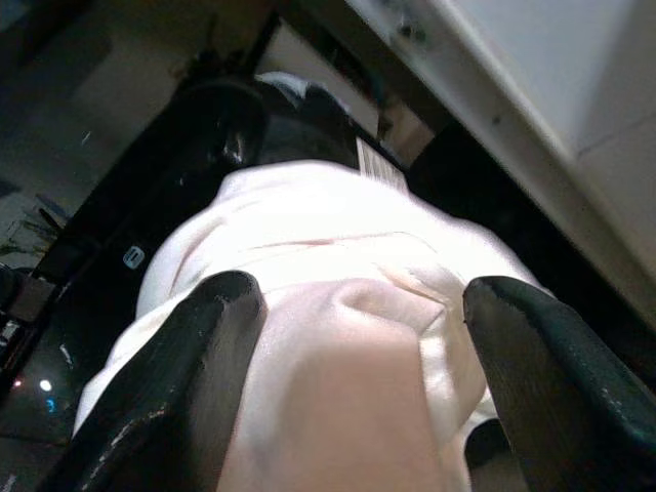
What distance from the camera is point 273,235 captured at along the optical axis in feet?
0.492

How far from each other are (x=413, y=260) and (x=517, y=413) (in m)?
0.062

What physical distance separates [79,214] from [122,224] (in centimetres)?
7.5

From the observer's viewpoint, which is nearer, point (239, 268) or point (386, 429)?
point (386, 429)

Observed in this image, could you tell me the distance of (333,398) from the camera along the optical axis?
0.296 feet

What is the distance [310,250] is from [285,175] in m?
0.061

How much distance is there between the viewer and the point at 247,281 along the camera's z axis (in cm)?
9.2

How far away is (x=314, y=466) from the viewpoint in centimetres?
8.5

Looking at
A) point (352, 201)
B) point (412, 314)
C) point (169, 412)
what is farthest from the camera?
point (352, 201)

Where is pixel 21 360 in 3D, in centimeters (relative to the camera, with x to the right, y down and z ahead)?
(-30.5, 11.2, 41.1)

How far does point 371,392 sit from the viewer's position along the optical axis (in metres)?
0.093

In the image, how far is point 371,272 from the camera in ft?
0.433

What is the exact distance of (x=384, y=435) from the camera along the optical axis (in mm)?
91

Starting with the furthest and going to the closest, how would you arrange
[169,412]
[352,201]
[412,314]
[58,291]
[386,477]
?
[58,291] > [352,201] > [412,314] > [386,477] > [169,412]

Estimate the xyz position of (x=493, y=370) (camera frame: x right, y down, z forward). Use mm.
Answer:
(36, 27, 91)

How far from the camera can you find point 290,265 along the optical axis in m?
0.131

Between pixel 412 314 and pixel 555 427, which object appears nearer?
pixel 555 427

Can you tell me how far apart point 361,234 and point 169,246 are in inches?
2.94

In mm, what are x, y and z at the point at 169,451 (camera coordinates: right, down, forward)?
(-23, 30, 61)

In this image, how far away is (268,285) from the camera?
12.1 cm

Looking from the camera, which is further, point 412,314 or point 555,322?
point 412,314

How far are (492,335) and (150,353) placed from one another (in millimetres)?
70

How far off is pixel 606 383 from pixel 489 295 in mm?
34
